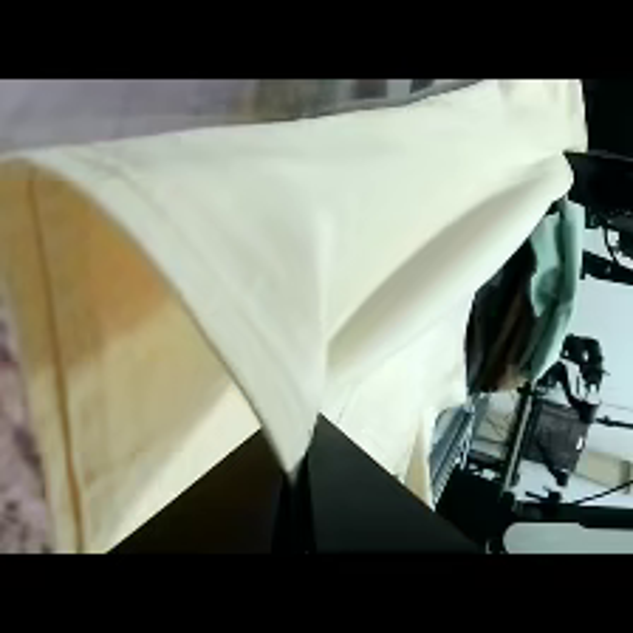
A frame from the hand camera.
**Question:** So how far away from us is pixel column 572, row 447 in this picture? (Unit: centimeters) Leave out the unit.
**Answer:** 339.2

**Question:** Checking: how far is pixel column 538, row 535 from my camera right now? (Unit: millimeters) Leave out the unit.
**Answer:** 831

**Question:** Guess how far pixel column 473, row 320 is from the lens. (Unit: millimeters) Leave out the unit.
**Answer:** 948

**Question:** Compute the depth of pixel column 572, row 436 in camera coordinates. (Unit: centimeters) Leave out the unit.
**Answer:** 338.2

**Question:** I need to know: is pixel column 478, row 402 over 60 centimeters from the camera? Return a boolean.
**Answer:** true

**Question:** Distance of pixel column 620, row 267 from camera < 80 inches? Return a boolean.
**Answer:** false

